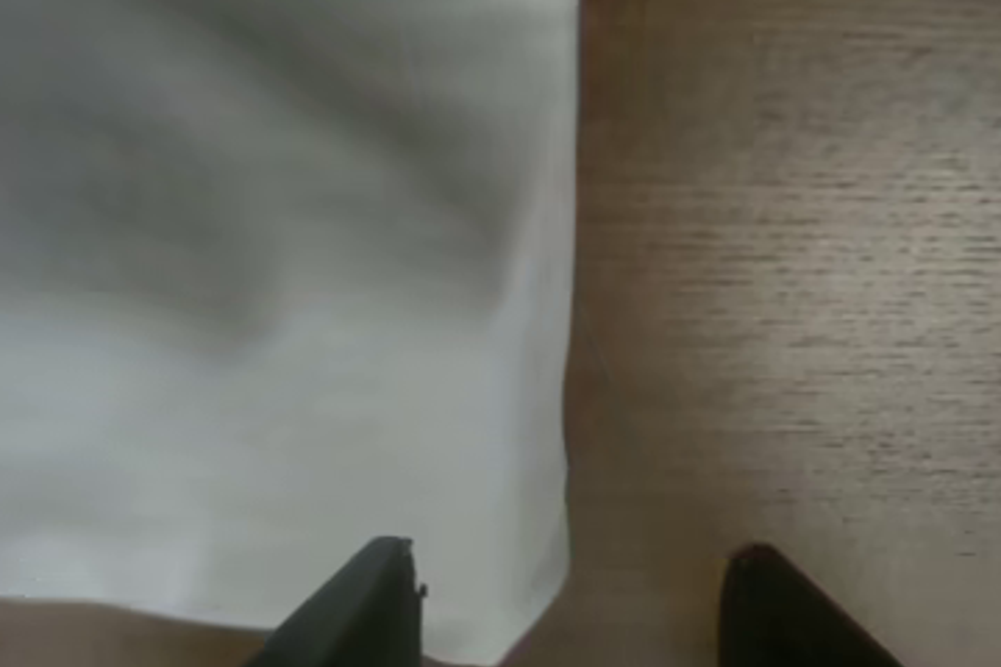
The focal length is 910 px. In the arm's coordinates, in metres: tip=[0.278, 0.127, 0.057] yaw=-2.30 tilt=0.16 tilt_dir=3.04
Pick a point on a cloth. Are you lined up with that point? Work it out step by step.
Cloth: pixel (134, 9)
Going straight down, the gripper lands at: (532, 258)
Error right in the picture: about -0.054 m
Error up in the picture: about 0.043 m
Picture right, in the arm's axes = (cos(yaw), sin(yaw)) = (cos(-2.30), sin(-2.30)) = (-0.666, -0.746)
Picture up, in the arm's axes = (-sin(yaw), cos(yaw)) = (0.746, -0.666)
Move = error right * picture right + error up * picture up = -0.054 * (-0.666, -0.746) + 0.043 * (0.746, -0.666) = (0.068, 0.012) m
Target = tip + move = (0.278, 0.127) + (0.068, 0.012) = (0.346, 0.139) m
Distance to move = sqrt(0.068^2 + 0.012^2) = 0.069 m
Lined up (within 0.02 m)? 0.069 >= 0.02, so no
